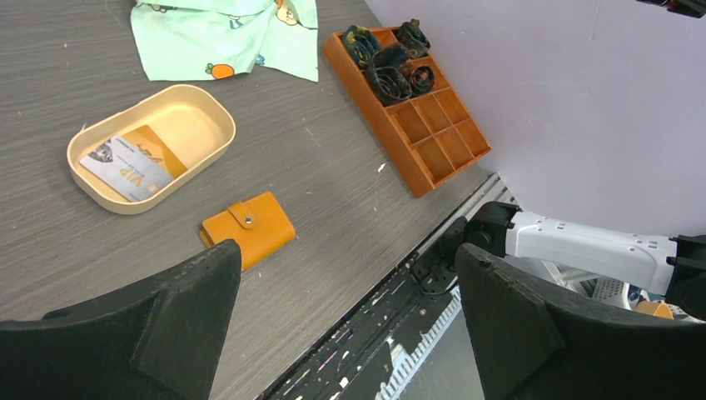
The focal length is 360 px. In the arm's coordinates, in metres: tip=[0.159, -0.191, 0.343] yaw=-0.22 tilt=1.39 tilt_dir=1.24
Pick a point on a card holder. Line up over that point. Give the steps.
Card holder: at (253, 222)
Going straight down, the gripper lands at: (194, 338)
Error right in the picture ≈ 0.041 m
Error up in the picture ≈ 0.141 m
Picture right, in the arm's axes = (cos(yaw), sin(yaw)) = (cos(-0.22), sin(-0.22)) = (0.976, -0.218)
Picture up, in the arm's axes = (-sin(yaw), cos(yaw)) = (0.218, 0.976)
Move = error right · picture right + error up · picture up = 0.041 · (0.976, -0.218) + 0.141 · (0.218, 0.976) = (0.071, 0.129) m
Target = tip + move = (0.159, -0.191) + (0.071, 0.129) = (0.230, -0.062) m
Length of the move = √(0.071² + 0.129²) = 0.147 m
Lined up already (within 0.02 m)? 0.147 ≥ 0.02, so no
